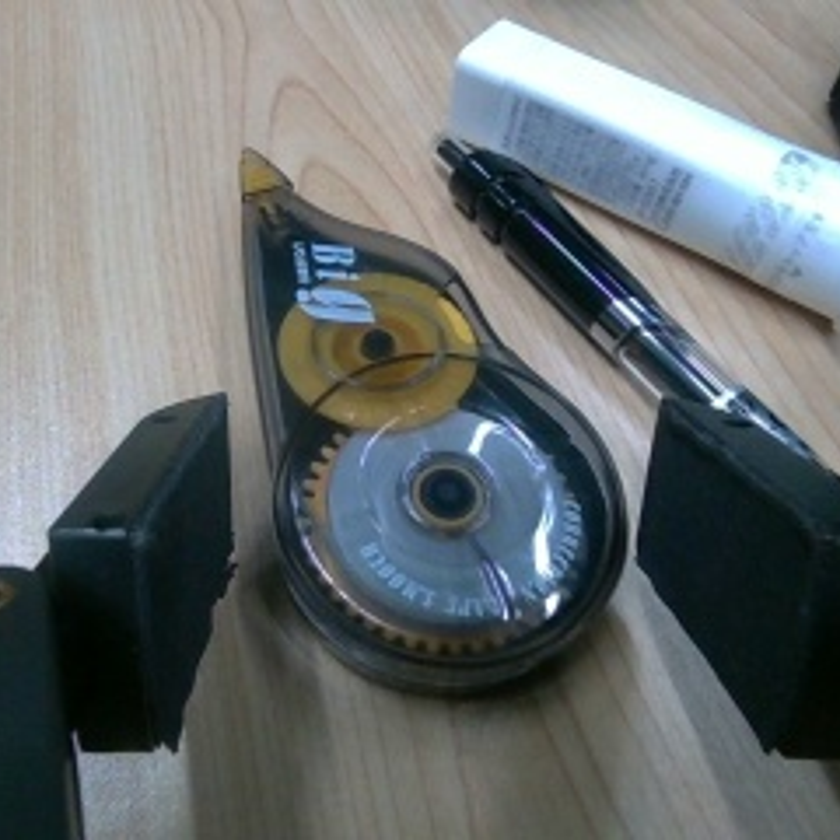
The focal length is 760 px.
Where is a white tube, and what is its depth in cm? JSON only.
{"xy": [757, 201], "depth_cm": 13.4}
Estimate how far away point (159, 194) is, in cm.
15.2
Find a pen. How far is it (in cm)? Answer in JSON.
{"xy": [582, 278], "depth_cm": 13.5}
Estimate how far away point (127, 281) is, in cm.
13.9
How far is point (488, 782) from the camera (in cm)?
9.9
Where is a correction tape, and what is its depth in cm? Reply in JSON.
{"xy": [449, 512], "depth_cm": 10.4}
